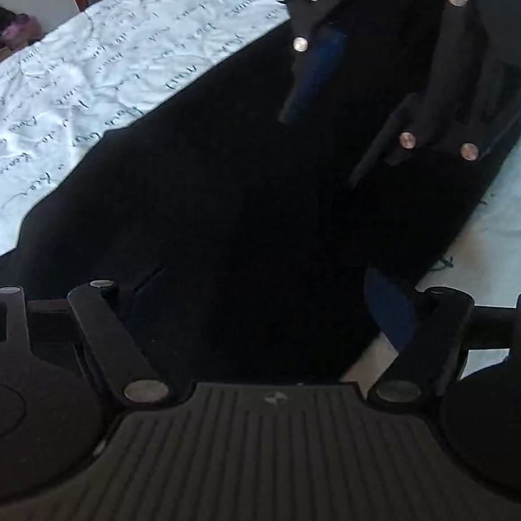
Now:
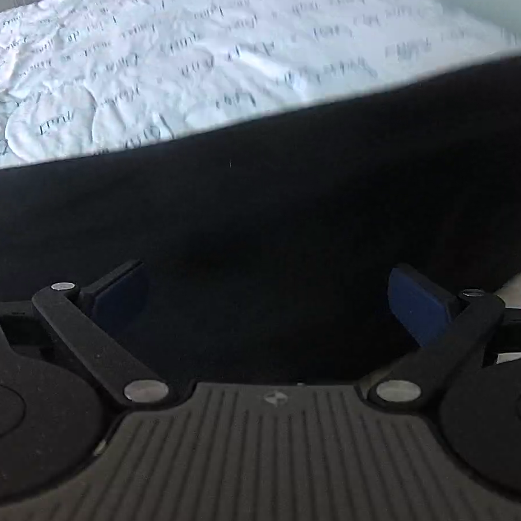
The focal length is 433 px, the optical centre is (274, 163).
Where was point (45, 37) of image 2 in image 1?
[86, 48]
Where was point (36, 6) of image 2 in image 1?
[43, 41]
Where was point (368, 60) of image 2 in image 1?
out of view
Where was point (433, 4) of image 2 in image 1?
out of view
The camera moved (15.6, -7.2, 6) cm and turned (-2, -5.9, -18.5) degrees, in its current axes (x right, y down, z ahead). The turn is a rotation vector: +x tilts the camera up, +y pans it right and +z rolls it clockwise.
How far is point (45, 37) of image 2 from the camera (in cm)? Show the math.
In image 1: (86, 48)
Lens distortion: too large to triangulate
Depth by eye ≈ 46.9 cm
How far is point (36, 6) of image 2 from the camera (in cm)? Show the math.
In image 1: (43, 41)
Lens distortion: too large to triangulate
Depth by eye ≈ 59.9 cm
